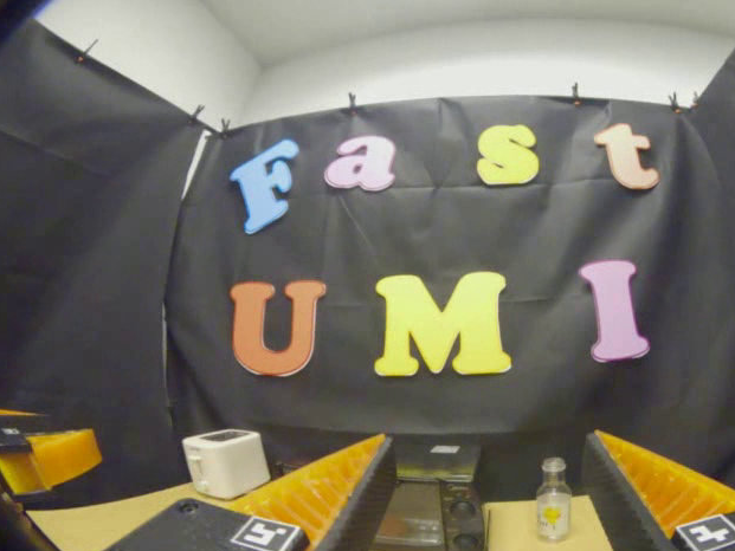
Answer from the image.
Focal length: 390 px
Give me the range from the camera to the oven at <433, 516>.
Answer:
47.8 cm.
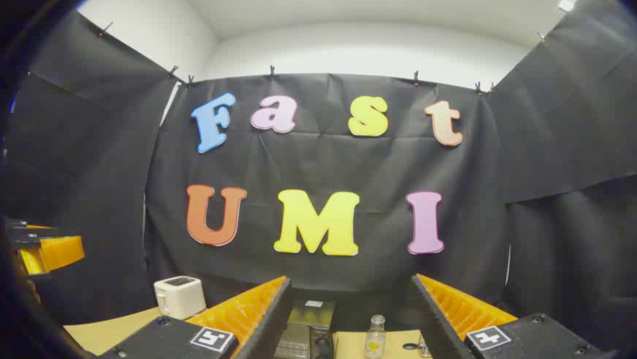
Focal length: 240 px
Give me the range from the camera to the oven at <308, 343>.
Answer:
47.4 cm.
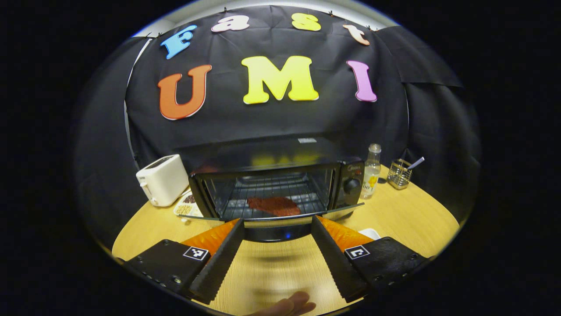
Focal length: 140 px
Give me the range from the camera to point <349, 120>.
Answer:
59.5 cm.
